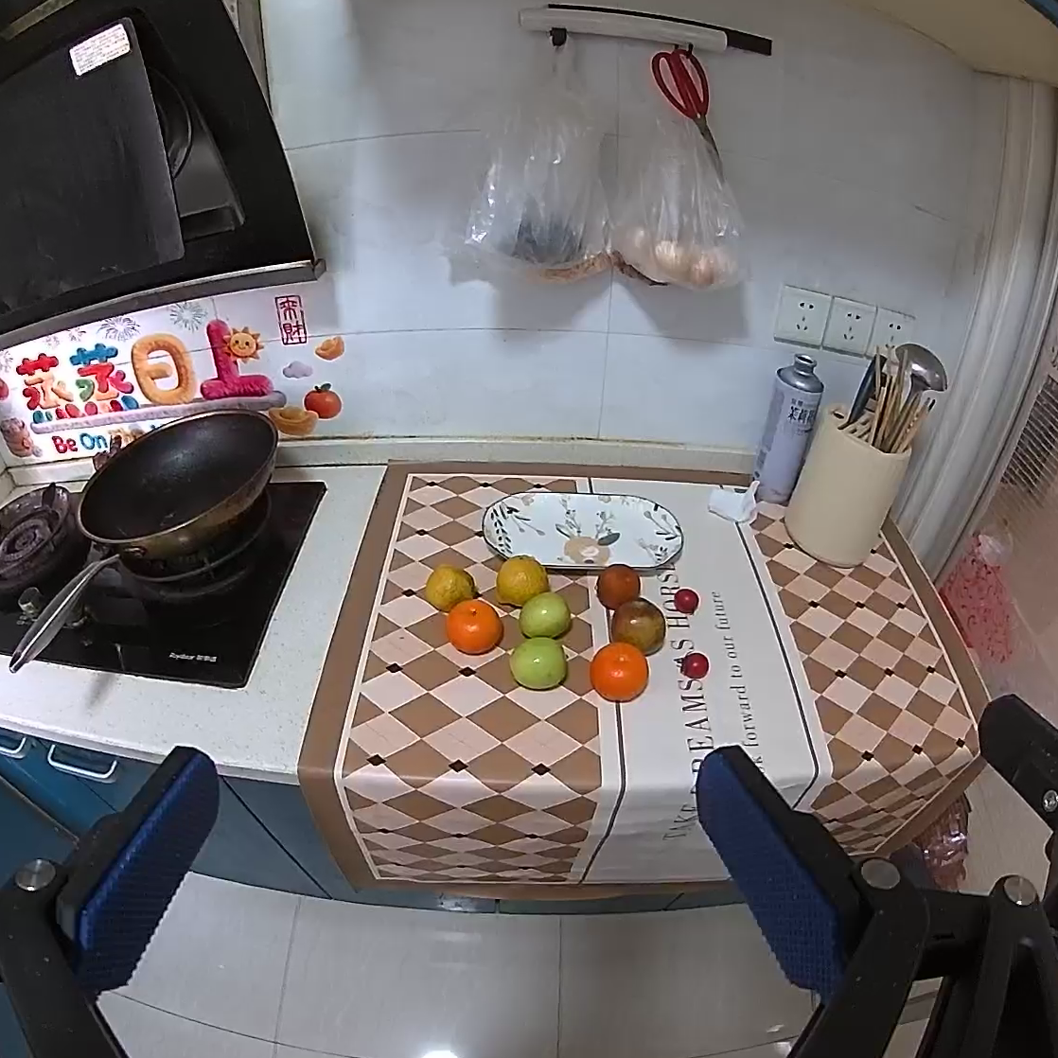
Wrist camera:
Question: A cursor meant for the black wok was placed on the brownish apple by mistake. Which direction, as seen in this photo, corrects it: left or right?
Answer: left

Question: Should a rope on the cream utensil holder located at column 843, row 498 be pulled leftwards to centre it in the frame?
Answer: yes

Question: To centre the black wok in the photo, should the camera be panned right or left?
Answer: left

